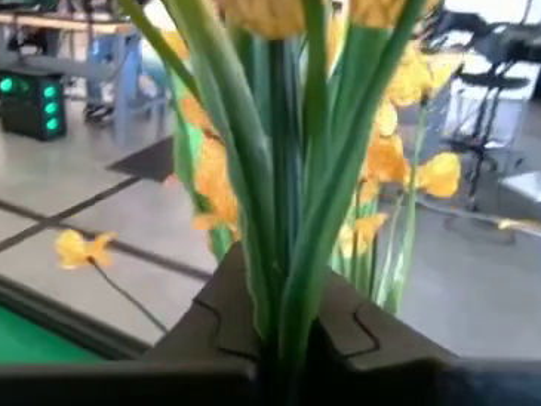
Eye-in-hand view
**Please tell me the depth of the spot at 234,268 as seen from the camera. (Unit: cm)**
8.7 centimeters

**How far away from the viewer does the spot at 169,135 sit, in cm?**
371.8 centimeters

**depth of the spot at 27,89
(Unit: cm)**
332.2 centimeters

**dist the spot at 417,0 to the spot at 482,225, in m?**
2.803 meters

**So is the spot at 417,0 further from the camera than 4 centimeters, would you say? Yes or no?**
yes

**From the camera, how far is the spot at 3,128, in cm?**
354.2 centimeters

